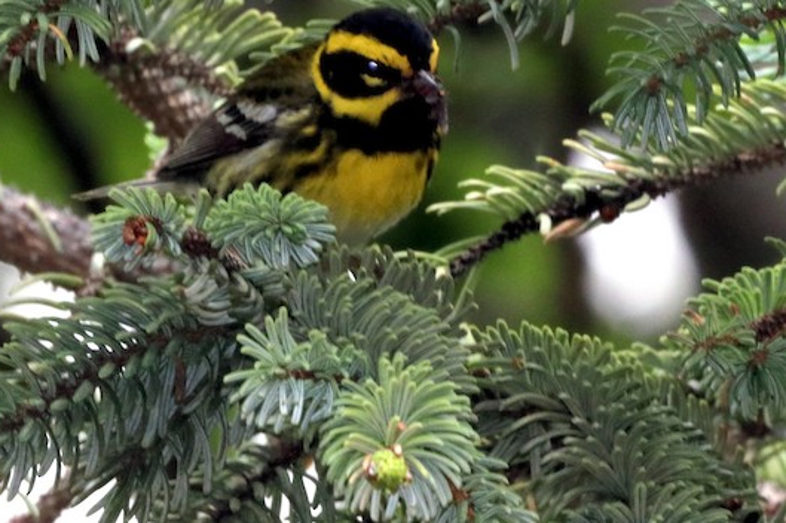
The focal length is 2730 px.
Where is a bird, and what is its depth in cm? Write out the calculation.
Location: (327, 125)
Edge pixels: (80, 196), (445, 89)
Size in pixels = sqrt((445 - 80)^2 + (196 - 89)^2) = 380 px
Physical size ≈ 11.1 cm
Depth = focal length * physical size / size in pixels = 2730 * 11.1 / 380 = 79.7 cm
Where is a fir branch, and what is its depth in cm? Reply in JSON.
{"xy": [710, 174], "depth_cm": 60.4}
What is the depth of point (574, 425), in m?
0.547
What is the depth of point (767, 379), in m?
0.552
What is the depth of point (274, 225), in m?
0.543
